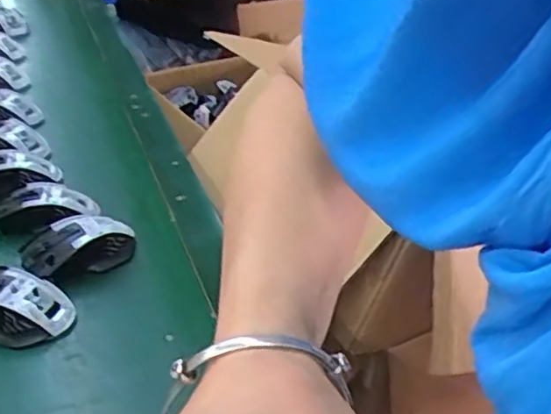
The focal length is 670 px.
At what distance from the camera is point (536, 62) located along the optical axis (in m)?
0.18

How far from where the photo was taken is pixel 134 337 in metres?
0.61

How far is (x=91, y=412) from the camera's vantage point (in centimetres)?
53.6

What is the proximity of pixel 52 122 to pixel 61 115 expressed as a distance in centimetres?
3.1

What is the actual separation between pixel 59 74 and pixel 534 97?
3.271 ft

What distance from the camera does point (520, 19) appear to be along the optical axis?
17.8cm

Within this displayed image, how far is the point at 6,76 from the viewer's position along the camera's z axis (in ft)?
3.34

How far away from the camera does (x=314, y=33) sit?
25.3 centimetres

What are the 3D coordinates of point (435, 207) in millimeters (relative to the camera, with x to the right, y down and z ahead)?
(51, 0, 210)

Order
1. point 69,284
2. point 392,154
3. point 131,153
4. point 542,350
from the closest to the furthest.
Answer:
point 542,350
point 392,154
point 69,284
point 131,153

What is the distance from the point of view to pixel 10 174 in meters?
0.79

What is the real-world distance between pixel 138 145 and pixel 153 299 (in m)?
0.32

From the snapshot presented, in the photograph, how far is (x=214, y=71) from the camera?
1.63 metres

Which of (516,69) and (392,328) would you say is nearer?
(516,69)

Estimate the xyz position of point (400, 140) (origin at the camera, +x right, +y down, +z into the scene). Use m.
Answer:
(0.041, -0.022, 0.219)

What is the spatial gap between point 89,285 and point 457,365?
0.38 meters

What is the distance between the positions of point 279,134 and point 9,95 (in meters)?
0.75

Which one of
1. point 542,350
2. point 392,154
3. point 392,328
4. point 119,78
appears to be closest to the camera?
point 542,350

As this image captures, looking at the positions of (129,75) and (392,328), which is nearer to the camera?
(392,328)

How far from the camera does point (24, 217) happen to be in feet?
2.36

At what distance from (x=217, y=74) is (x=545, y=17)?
151.0 centimetres

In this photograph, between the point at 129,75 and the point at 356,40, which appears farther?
the point at 129,75

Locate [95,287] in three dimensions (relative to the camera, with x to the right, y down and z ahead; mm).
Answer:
(-177, 79, 662)
